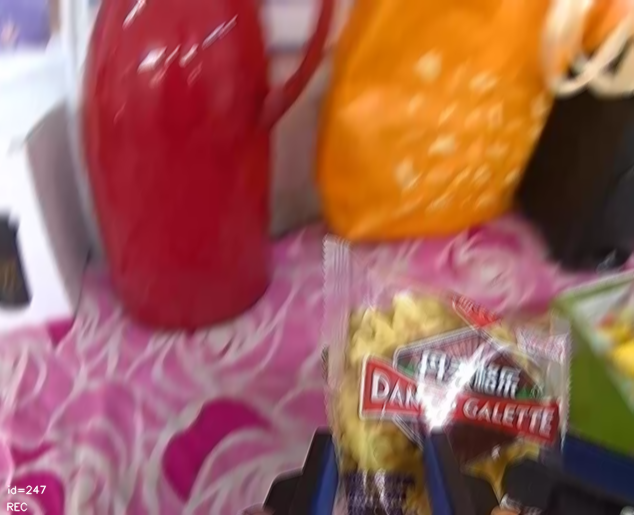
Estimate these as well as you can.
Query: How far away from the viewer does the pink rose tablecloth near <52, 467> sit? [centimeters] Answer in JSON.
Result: {"answer_cm": 18.4}
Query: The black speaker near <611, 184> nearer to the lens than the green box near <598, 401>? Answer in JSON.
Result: {"answer": false}
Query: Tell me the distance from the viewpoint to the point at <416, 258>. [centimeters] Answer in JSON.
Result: {"answer_cm": 35.0}
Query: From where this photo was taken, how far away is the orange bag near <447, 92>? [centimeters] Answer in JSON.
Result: {"answer_cm": 27.5}
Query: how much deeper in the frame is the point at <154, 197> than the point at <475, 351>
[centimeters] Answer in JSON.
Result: {"answer_cm": 10.6}
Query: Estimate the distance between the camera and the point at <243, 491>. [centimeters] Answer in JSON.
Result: {"answer_cm": 19.5}
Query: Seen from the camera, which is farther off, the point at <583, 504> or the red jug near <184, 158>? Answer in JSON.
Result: {"answer": "red jug near <184, 158>"}
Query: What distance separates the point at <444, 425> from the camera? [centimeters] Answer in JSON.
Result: {"answer_cm": 11.8}
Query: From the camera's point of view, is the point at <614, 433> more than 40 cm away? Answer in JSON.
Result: {"answer": false}
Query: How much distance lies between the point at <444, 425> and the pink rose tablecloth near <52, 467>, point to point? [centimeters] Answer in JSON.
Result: {"answer_cm": 22.7}
